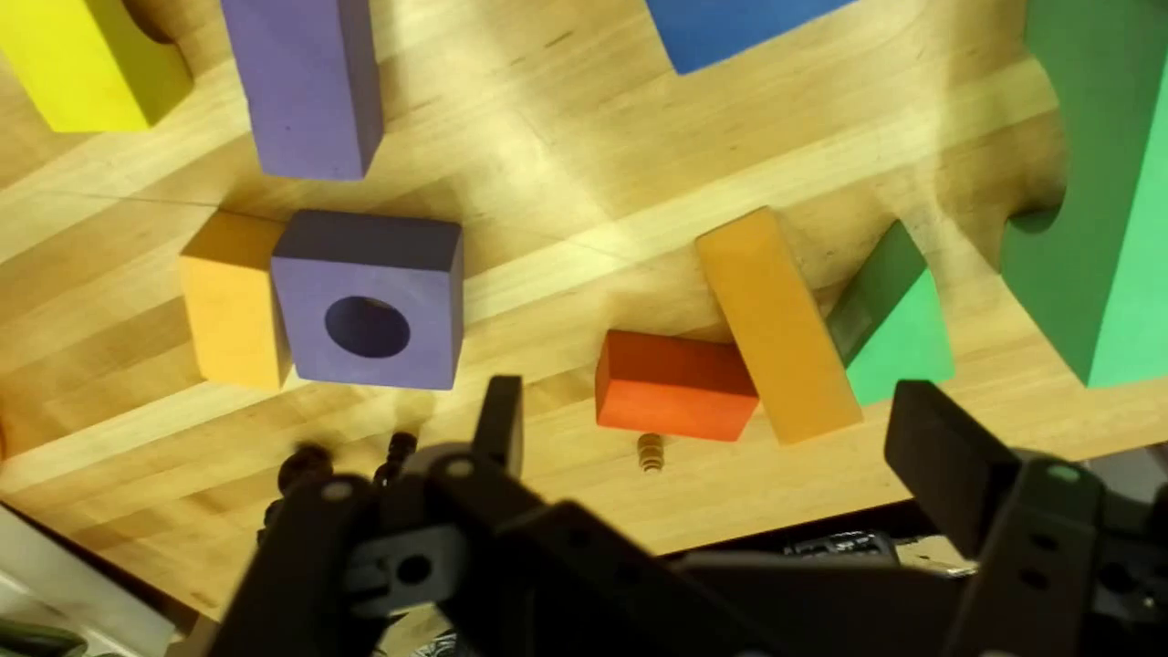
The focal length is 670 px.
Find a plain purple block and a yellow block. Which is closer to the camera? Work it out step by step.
Plain purple block: at (302, 39), depth: about 21.8 cm
Yellow block: at (748, 263), depth: about 29.6 cm
Depths: 21.8 < 29.6
Closer to the camera: plain purple block
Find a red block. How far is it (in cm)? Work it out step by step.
Location: (675, 389)
Opposite edges: (671, 434), (683, 338)
Apparent size = sqrt((683 - 671)^2 + (434 - 338)^2) = 97 px
Real size: about 4.9 cm
Distance from the camera = focal length * real size / apparent size = 670 * 4.9 / 97 = 33.8 cm
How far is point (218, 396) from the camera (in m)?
0.39
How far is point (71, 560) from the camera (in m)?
0.51
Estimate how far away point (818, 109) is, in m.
0.27
